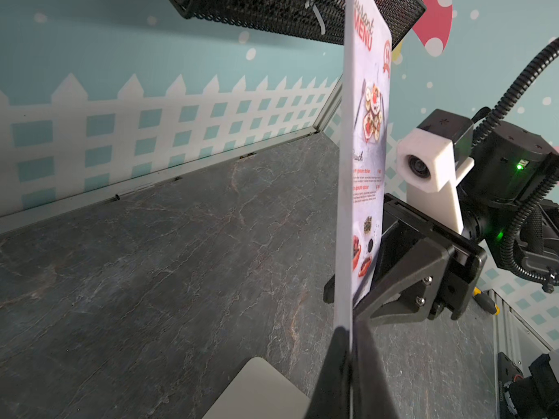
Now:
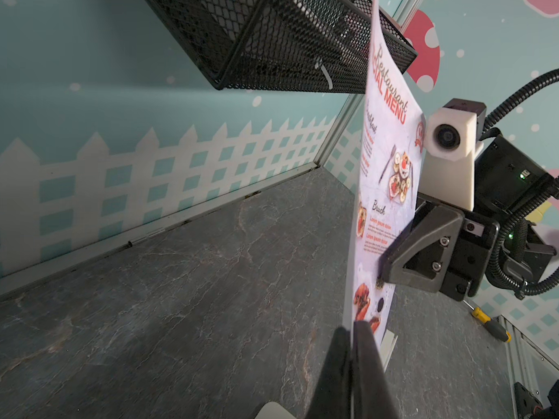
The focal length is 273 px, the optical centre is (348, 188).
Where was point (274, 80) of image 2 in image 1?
[256, 16]
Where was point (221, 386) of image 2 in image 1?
[208, 339]
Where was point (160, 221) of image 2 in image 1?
[150, 176]
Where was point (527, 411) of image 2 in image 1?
[508, 379]
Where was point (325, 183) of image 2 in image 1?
[323, 149]
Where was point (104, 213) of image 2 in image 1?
[89, 163]
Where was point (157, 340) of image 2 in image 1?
[144, 293]
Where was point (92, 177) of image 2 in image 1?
[71, 124]
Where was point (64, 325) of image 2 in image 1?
[47, 272]
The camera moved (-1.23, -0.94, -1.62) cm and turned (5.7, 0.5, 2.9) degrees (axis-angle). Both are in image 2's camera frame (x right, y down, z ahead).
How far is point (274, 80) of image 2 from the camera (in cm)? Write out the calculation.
Same point in image 1: (256, 16)
Lens distortion: small, but non-square pixels can throw off triangulation
Depth by eye ≈ 21.6 cm
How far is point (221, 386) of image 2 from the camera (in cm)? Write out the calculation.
Same point in image 1: (208, 339)
Lens distortion: small, but non-square pixels can throw off triangulation
Depth by eye ≈ 33.6 cm
